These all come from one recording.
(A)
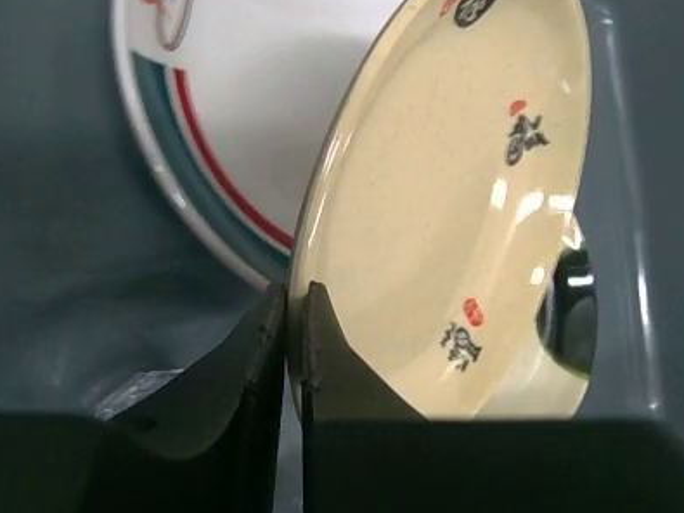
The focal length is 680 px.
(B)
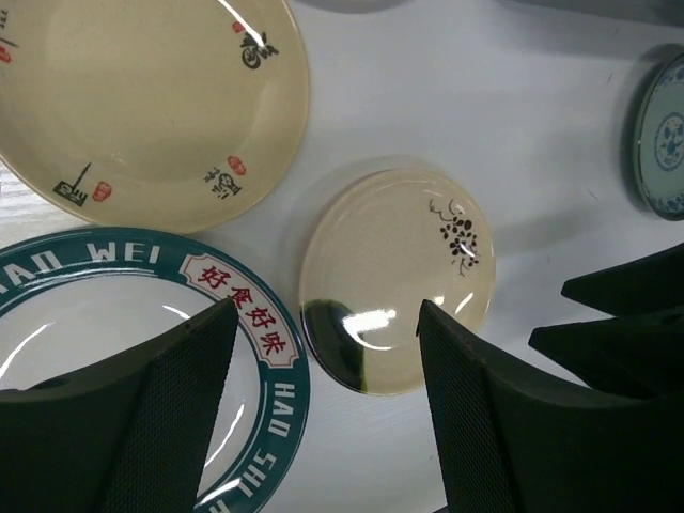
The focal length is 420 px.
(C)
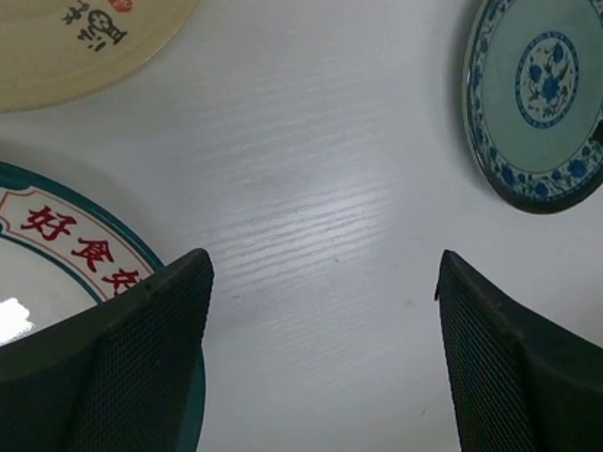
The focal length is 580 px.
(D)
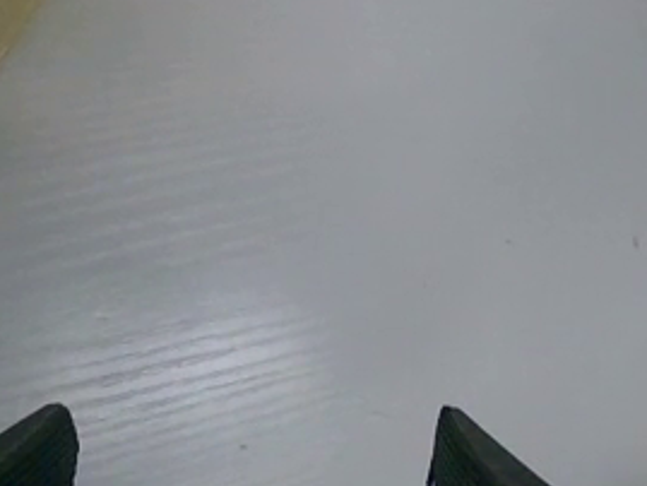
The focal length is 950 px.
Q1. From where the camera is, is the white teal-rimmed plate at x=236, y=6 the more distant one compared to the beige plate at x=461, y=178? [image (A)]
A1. yes

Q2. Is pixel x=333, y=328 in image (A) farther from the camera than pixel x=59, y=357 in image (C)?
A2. yes

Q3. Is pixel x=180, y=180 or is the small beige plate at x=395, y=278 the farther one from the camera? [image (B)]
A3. the small beige plate at x=395, y=278

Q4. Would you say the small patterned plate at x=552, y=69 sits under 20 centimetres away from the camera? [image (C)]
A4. no

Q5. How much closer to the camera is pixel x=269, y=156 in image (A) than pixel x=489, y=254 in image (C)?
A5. 7.0 centimetres

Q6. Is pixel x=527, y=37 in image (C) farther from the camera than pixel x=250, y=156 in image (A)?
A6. yes

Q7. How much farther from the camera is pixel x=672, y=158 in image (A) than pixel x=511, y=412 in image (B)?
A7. 37.5 centimetres

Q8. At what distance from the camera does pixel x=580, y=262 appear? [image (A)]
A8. about 40.1 centimetres

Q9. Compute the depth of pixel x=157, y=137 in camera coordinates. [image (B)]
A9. about 21.0 centimetres

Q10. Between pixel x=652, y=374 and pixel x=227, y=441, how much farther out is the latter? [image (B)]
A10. about 4.4 centimetres

